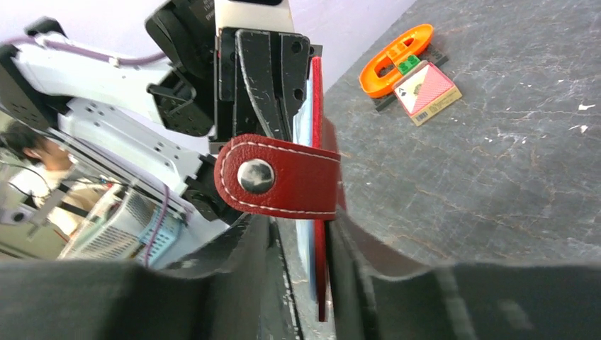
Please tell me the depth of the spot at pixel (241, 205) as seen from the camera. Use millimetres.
100
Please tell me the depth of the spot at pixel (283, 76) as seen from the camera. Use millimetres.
208
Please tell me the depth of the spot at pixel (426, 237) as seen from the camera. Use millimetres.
301
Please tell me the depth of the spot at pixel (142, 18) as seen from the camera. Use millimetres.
645
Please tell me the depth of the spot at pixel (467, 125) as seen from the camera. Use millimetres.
350
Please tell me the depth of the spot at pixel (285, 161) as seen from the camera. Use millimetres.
102
